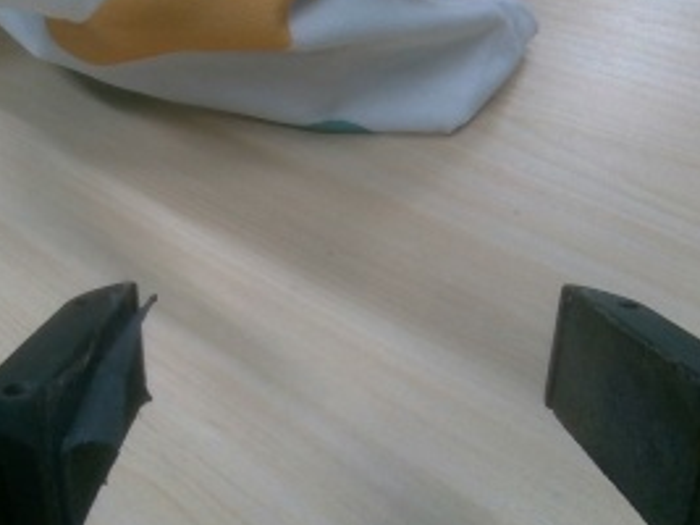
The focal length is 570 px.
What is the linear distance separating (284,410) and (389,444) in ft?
0.094

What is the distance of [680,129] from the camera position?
222 mm

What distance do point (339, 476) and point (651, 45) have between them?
225 millimetres

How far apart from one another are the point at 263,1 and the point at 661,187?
14.5 cm

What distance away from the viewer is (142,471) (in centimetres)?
13.9

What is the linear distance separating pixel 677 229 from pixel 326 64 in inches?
4.91

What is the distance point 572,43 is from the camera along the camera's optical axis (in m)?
0.256

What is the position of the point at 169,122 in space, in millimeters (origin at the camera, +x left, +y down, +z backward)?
(73, -56, -223)

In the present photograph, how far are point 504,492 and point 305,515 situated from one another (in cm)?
4.8

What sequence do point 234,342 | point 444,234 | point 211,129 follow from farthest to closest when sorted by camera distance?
point 211,129
point 444,234
point 234,342

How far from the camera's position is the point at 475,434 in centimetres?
14.7

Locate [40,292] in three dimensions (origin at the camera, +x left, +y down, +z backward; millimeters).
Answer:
(99, 10, -173)

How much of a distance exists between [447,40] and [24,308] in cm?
16.5

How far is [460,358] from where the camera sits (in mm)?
161

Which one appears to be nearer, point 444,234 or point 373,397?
point 373,397

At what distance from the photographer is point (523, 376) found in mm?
157

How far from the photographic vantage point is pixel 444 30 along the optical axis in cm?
19.6

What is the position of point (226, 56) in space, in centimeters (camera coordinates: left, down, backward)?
(4.2, -7.0, -19.2)

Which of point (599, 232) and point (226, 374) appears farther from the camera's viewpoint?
point (599, 232)

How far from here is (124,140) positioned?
217mm

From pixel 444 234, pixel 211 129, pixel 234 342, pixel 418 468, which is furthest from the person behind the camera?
pixel 211 129

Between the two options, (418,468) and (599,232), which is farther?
(599,232)

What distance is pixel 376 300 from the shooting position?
0.173 meters
